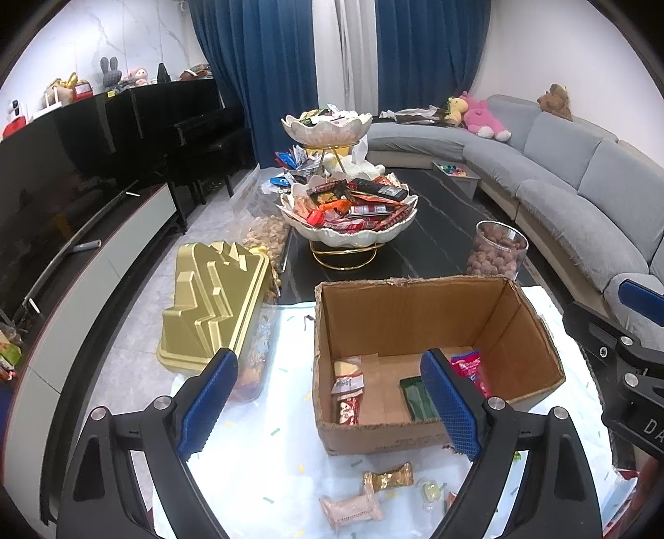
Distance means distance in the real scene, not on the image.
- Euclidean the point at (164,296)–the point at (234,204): 966mm
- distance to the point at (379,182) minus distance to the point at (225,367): 452mm
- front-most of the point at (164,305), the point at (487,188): the point at (164,305)
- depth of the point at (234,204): 422mm
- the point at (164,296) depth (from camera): 1097mm
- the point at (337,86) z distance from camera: 1837mm
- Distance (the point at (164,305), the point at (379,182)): 1098mm
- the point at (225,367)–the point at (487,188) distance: 1742mm
